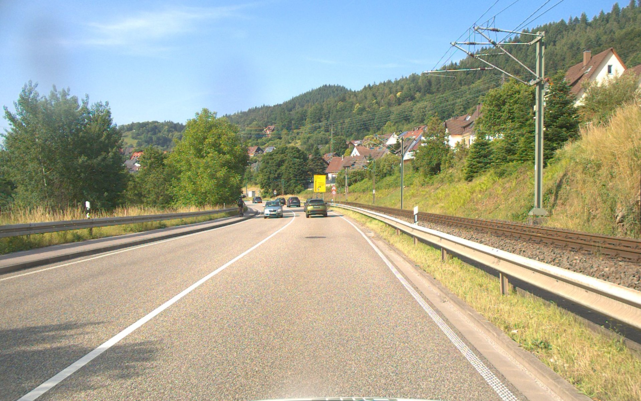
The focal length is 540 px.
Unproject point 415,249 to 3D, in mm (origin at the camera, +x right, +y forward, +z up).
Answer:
(2340, 14058, -1294)

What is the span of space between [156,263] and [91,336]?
22.4ft

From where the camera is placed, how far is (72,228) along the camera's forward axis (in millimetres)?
17631

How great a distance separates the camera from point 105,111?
54087 millimetres

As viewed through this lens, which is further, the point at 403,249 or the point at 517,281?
the point at 403,249

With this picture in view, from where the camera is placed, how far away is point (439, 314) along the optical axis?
709cm

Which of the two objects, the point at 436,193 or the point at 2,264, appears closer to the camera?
the point at 2,264

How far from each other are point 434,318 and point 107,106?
53.7 metres

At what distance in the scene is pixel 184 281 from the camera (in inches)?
382

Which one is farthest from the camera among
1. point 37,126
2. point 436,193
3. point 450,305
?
point 436,193

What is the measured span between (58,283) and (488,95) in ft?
225

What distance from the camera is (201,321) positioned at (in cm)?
655

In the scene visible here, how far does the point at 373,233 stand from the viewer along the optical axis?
23437 millimetres

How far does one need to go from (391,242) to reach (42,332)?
41.8ft

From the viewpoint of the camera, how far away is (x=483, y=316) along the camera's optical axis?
6691mm

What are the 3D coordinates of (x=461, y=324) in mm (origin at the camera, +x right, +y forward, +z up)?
(1670, 6616, -1487)

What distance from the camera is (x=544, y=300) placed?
6.94m

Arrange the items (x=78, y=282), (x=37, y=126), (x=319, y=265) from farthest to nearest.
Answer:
(x=37, y=126) > (x=319, y=265) > (x=78, y=282)

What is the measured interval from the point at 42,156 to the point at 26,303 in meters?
46.8

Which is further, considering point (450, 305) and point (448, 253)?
point (448, 253)

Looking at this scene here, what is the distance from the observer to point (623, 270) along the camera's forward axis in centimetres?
753

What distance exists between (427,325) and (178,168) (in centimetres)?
5682

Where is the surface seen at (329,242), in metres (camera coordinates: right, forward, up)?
(0.12, 18.33, -1.47)
